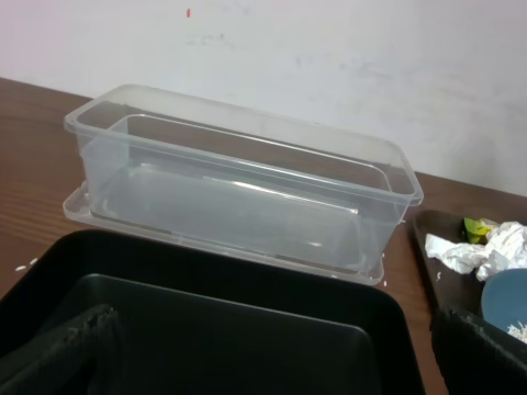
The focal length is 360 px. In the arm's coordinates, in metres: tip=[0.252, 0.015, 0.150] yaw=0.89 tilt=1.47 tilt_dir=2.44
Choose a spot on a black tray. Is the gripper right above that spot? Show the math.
Black tray: pixel (240, 302)
Where the gripper would land: below the picture
Error right in the picture ≈ 0.004 m
Error up in the picture ≈ 0.145 m
Picture right, in the arm's axes = (cos(yaw), sin(yaw)) = (cos(0.89), sin(0.89)) = (0.629, 0.777)
Picture up, in the arm's axes = (-sin(yaw), cos(yaw)) = (-0.777, 0.629)
Move = error right × picture right + error up × picture up = 0.004 × (0.629, 0.777) + 0.145 × (-0.777, 0.629) = (-0.110, 0.094) m
New position = tip + move = (0.252, 0.015) + (-0.110, 0.094) = (0.142, 0.109) m
Distance to move = √((-0.110)² + 0.094²) = 0.145 m
Lined up (within 0.02 m)? 0.145 ≥ 0.02, so no
